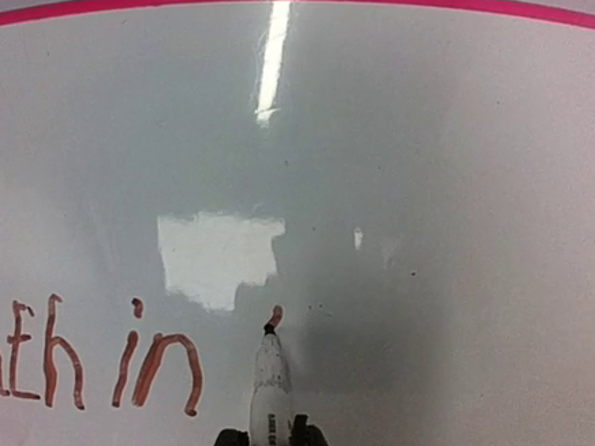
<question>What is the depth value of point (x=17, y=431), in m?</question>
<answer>Approx. 0.157 metres.</answer>
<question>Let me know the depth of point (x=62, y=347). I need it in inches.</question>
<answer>Approx. 6.1 inches.</answer>
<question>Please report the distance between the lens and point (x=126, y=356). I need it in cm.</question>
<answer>Approx. 15.3 centimetres.</answer>
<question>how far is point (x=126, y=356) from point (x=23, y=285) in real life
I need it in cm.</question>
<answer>Approx. 4.7 centimetres.</answer>
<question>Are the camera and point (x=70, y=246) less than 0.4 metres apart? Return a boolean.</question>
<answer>True</answer>
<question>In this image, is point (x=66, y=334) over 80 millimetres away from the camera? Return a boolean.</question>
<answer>True</answer>
